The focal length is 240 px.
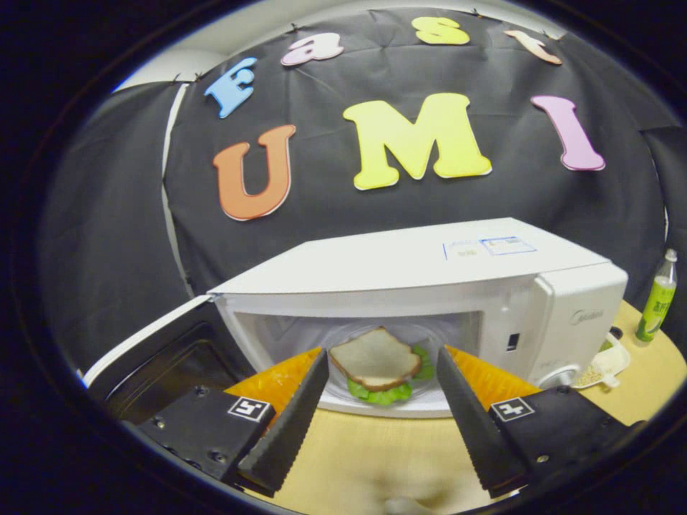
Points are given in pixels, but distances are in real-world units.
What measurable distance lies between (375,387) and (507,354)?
0.584 feet

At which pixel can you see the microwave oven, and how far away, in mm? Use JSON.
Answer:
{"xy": [416, 286], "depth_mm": 153}

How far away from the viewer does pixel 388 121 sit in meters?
0.522

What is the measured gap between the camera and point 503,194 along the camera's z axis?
0.457 m

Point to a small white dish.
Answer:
[604, 366]

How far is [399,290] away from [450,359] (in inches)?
2.61

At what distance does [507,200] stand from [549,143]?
26.0cm

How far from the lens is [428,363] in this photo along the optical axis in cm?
28.3

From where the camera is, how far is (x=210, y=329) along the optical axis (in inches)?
8.54

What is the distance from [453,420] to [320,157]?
0.727 m

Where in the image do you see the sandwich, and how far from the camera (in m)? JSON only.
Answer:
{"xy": [377, 361], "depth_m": 0.300}

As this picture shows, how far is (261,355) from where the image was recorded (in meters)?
0.253

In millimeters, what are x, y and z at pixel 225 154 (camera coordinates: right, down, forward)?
(-455, -430, 696)

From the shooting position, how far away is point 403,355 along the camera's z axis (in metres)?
0.301

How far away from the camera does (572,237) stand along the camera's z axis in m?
0.385

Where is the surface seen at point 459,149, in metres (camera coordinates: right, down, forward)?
(0.289, -0.323, 0.479)

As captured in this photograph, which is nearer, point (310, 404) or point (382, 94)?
point (310, 404)

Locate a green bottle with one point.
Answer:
(656,300)

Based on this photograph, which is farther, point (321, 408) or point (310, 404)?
point (321, 408)

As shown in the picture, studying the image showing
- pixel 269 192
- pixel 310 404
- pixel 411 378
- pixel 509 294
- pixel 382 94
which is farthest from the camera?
pixel 269 192

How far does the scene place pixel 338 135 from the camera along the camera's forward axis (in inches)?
22.40
